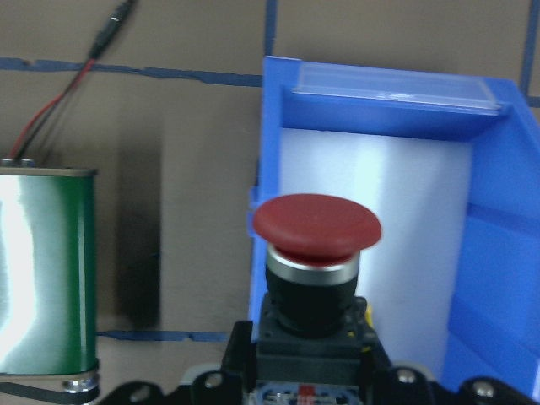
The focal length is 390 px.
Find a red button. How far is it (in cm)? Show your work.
Pixel: (314, 228)
Edge pixels: (255, 229), (380, 229)
Size in pixels = 380 − 255 = 125 px
True size ≈ 4.4 cm
Depth = focal length × true size ÷ size in pixels = 390 × 4.4 ÷ 125 = 13.7 cm
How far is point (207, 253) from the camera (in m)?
0.364
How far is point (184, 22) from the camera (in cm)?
33.5
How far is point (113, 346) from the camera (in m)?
0.369
